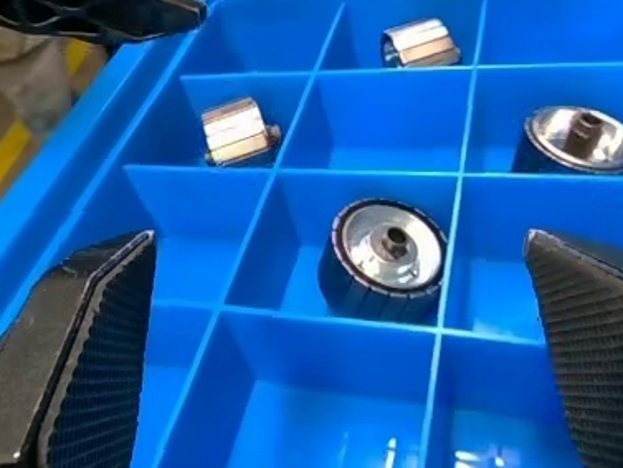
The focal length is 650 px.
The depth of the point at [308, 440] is 18.2 cm.
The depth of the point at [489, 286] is 20.2 cm.
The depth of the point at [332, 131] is 23.7 cm.
